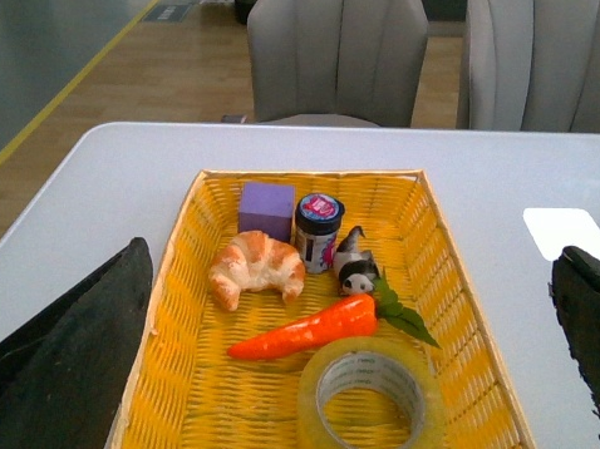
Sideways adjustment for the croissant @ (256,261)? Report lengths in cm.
The left/right displacement of the croissant @ (256,261) relative to the tool tip is 5.3 cm left.
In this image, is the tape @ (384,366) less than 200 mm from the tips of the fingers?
No.
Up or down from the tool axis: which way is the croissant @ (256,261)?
To aim directly at the croissant @ (256,261), the end effector must shift, in its own frame, down.
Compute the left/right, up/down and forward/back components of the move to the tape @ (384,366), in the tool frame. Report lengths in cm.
In the end effector's own frame, reaching the tape @ (384,366) takes a move of 5.9 cm right, 28.1 cm down and 18.6 cm forward.
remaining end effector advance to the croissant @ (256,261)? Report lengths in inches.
The forward distance from the fingertips along the gripper's axis to the croissant @ (256,261) is 11.8 in.
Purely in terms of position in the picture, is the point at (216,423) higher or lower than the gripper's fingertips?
The point at (216,423) is lower in the picture.
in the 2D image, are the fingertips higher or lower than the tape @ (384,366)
In the 2D image, the fingertips appear higher than the tape @ (384,366).
